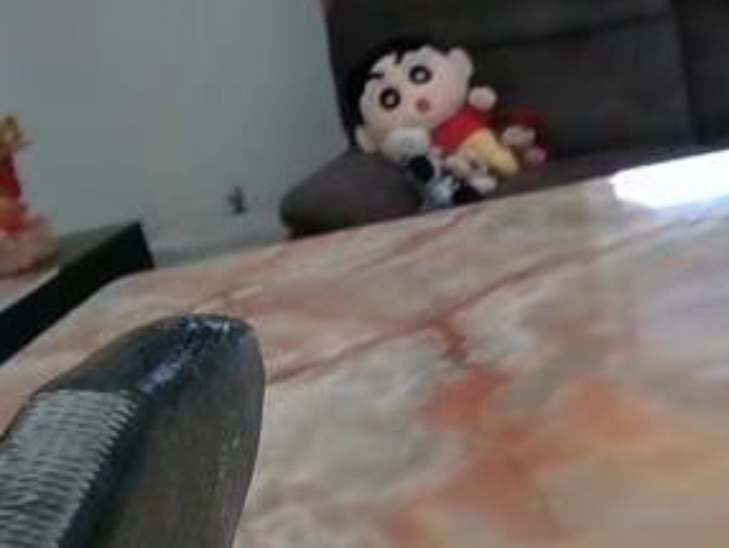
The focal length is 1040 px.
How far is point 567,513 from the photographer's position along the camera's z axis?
39.3 centimetres

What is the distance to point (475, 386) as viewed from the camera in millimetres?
540

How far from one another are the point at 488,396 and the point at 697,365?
0.106 meters

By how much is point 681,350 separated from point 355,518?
0.611 ft

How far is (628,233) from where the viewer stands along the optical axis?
2.356 ft

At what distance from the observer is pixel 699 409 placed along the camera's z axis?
44.1 cm

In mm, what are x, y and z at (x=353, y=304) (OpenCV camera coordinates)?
(-6, 21, 732)

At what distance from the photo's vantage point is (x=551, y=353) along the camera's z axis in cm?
55.2

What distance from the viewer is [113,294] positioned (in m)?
0.927

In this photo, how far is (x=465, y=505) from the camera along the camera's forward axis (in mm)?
423

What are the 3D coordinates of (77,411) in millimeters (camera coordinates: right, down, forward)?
(-19, 9, 75)

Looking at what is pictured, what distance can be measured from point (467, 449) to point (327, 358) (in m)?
0.184

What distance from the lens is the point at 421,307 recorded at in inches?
26.97

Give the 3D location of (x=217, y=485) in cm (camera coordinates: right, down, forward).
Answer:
(-1.2, 1.8, 9.2)

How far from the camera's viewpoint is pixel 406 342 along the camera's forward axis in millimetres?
628
